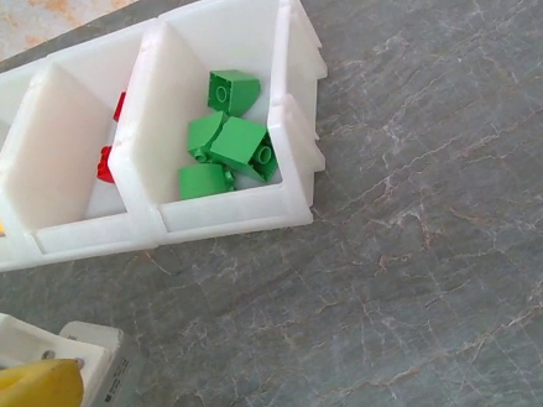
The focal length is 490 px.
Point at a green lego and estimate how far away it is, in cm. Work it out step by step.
Pixel: (234, 92)
Edge pixels: (209, 93), (259, 93)
Span in the image = 259 - 209 = 50 px
True span ≈ 4.1 cm
Distance from the camera = focal length · true span / span in the image = 490 · 4.1 / 50 = 40.2 cm
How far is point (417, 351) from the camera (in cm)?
27.3
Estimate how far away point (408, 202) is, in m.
0.318
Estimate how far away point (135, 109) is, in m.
0.342
